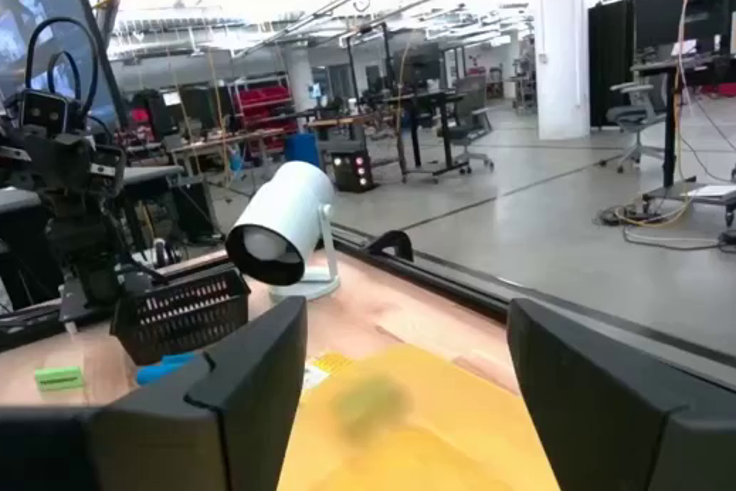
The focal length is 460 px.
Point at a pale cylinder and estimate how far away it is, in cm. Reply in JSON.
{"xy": [282, 229], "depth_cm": 56.0}
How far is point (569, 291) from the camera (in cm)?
230.9
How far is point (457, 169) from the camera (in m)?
5.35
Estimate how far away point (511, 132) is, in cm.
600.7
